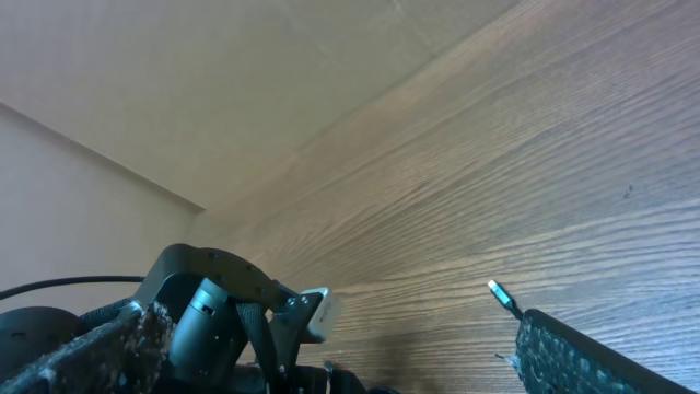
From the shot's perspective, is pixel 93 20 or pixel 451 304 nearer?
pixel 451 304

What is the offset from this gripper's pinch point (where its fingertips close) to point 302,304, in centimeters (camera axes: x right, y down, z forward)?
(-3.7, 5.6, 20.1)

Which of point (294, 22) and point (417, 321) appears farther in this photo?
point (294, 22)

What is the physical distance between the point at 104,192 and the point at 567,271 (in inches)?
42.46

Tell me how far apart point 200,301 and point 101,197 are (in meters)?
0.956

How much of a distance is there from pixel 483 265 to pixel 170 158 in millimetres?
825

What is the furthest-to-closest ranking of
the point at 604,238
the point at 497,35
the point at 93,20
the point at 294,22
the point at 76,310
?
the point at 76,310, the point at 93,20, the point at 294,22, the point at 497,35, the point at 604,238

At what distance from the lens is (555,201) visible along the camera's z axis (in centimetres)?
34.1

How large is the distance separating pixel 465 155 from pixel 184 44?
535 mm

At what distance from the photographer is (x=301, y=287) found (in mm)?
562

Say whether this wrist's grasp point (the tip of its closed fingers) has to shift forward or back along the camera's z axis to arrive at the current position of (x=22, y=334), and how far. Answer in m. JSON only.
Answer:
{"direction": "forward", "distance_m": 0.087}

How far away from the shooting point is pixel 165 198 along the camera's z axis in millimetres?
1083

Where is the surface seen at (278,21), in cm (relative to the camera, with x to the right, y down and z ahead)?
(-11.4, -28.9, 58.8)

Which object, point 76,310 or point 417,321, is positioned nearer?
point 417,321

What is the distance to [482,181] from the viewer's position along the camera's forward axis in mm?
412

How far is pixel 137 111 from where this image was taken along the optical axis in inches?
31.07

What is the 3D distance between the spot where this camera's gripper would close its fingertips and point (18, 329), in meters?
0.195

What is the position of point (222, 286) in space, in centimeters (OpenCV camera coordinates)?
(-7.0, 5.1, 19.8)

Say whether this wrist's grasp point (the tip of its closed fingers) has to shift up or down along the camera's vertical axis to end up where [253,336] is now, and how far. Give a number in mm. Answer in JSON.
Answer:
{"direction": "down", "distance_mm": 48}

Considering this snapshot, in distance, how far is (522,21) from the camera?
0.494m

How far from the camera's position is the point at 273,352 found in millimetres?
244

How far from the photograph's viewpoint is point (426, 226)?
1.443 feet

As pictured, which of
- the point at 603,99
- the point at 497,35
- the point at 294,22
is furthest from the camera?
the point at 294,22

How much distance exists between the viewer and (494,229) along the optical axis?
37.3 centimetres

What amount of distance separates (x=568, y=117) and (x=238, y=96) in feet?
1.924

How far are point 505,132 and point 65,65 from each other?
83.4 centimetres

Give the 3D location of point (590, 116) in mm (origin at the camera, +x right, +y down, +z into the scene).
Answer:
(247, -80, 358)
